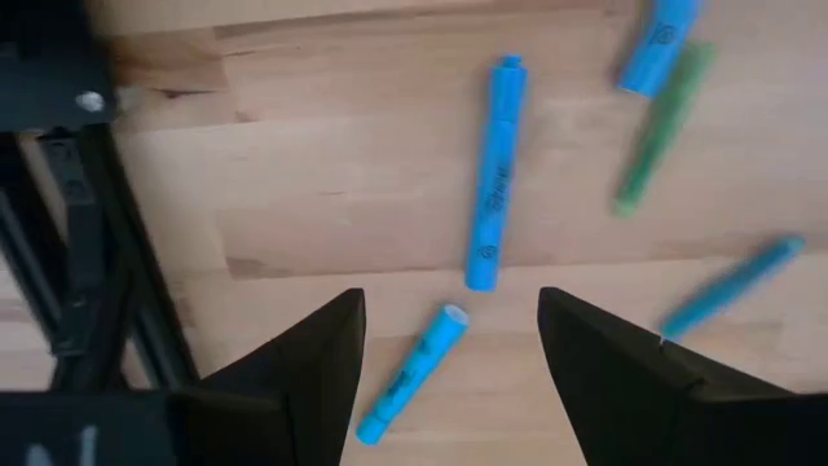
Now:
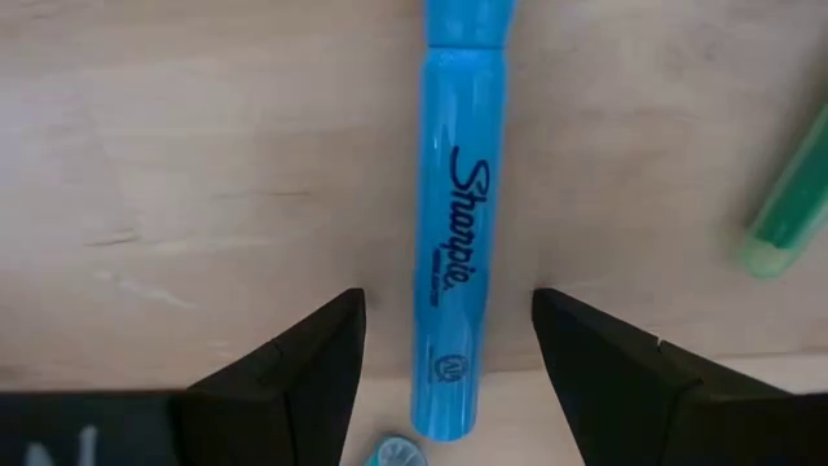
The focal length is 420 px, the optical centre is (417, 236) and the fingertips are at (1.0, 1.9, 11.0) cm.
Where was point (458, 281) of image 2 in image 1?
[495, 210]
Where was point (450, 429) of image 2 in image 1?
[487, 282]
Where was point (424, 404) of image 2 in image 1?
[472, 271]
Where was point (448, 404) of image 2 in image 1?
[486, 269]
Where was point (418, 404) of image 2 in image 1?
[471, 270]
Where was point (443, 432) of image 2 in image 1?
[481, 285]
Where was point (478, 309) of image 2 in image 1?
[500, 226]
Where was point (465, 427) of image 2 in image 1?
[493, 284]
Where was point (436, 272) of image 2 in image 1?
[484, 208]
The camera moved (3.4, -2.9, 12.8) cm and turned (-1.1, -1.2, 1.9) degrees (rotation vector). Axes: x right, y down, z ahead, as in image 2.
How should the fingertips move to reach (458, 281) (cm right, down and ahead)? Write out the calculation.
Same point in image 1: (495, 210)
Lens distortion: small
Without the rotation = (495, 210) rotated by (1.1, 1.2, -1.9) degrees = (503, 199)
Shift in y = 199 - 281 = -82 px
Pixels from centre = 199 - 236 = -37 px
Depth = (focal length * move down - pixels from centre * move ahead) / shift = (420 * (-2.9) - (-37) * 12.8) / (-82) = (-1218 - (-473.6)) / (-82) = -744.4 / (-82) = 9.1 cm
Right of the camera = (x - centre x) * depth / focal length = (458 - 417) * 9.1 / 420 = 0.9 cm
Down from the camera = (y - centre y) * depth / focal length = (281 - 236) * 9.1 / 420 = 1.0 cm
Offset = (right, down, depth) - fingertips = (0.9, 1.0, 9.1) - (1.0, 1.9, 11.0) = (-0.1, -0.9, -1.9) cm
Between the fingers? maybe
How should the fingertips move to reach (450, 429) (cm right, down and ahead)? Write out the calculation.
Same point in image 1: (487, 282)
Lens distortion: small
Without the rotation = (487, 282) rotated by (1.1, 1.2, -1.9) degrees = (497, 272)
Shift in y = 272 - 429 = -157 px
Pixels from centre = 272 - 236 = 36 px
Depth = (focal length * move down - pixels from centre * move ahead) / shift = (420 * (-2.9) - 36 * 12.8) / (-157) = (-1218 - 460.8) / (-157) = -1678.8 / (-157) = 10.7 cm
Right of the camera = (x - centre x) * depth / focal length = (450 - 417) * 10.7 / 420 = 0.8 cm
Down from the camera = (y - centre y) * depth / focal length = (429 - 236) * 10.7 / 420 = 4.9 cm
Offset = (right, down, depth) - fingertips = (0.8, 4.9, 10.7) - (1.0, 1.9, 11.0) = (-0.2, 3.0, -0.3) cm
Between the fingers? no
